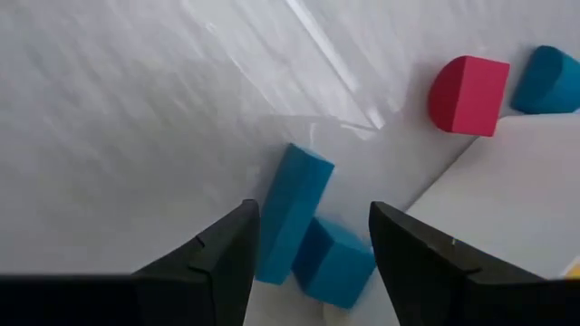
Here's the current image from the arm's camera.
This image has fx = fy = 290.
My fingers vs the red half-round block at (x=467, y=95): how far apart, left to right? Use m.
0.080 metres to the right.
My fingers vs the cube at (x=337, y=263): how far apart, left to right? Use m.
0.014 metres to the right.
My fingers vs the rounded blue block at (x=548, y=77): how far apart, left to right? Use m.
0.139 metres to the right.
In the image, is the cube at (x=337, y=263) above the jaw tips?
No.
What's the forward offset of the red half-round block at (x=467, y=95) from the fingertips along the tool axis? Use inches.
2.1 inches.
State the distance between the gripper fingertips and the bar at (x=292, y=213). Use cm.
2.5 centimetres.
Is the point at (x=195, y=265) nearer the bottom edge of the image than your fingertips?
Yes.
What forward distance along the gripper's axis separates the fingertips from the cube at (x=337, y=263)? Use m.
0.020 metres.
